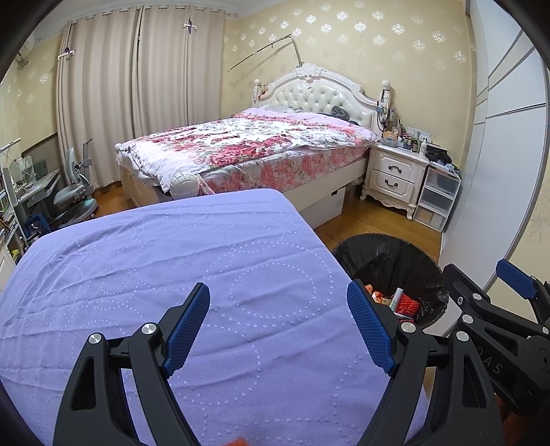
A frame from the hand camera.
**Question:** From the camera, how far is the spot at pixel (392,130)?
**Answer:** 168.2 centimetres.

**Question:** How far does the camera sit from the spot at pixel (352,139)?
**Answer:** It's about 136.6 centimetres away.

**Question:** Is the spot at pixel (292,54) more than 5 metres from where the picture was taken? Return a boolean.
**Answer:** False

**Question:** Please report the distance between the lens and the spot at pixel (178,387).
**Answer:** Its depth is about 14.1 centimetres.

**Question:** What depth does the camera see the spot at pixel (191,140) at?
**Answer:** The depth is 103.9 centimetres.

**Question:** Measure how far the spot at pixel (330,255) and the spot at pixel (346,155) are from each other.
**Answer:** 127.0 centimetres or so.

